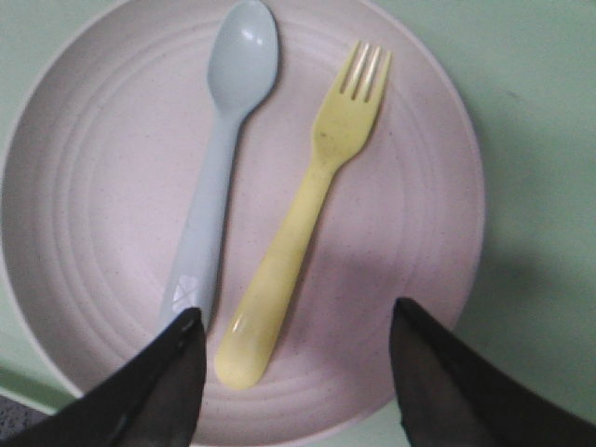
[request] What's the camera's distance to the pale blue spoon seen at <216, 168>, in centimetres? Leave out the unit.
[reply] 20.3
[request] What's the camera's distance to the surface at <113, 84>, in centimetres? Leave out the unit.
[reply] 21.1
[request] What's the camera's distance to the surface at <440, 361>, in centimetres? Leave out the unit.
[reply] 8.4
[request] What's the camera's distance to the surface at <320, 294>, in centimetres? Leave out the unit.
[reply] 20.1
